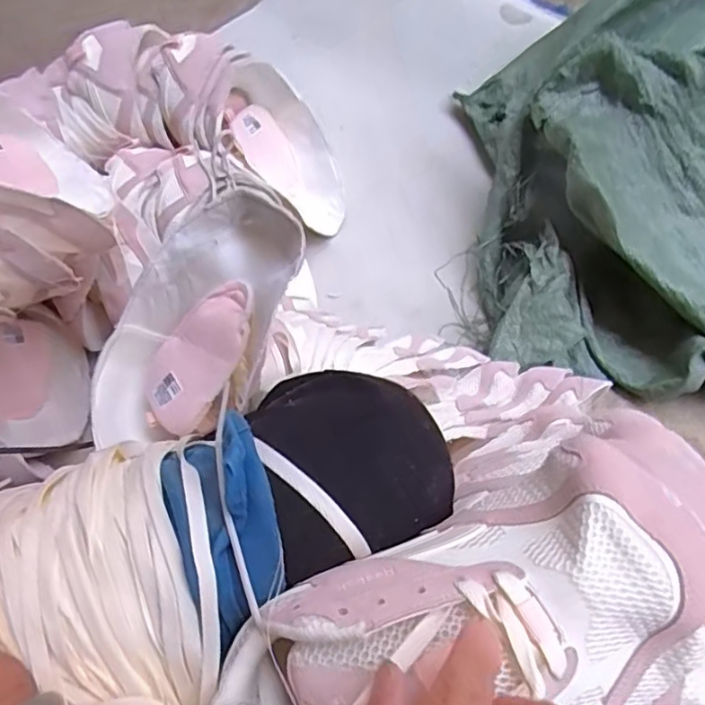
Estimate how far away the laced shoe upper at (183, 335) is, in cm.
46.9
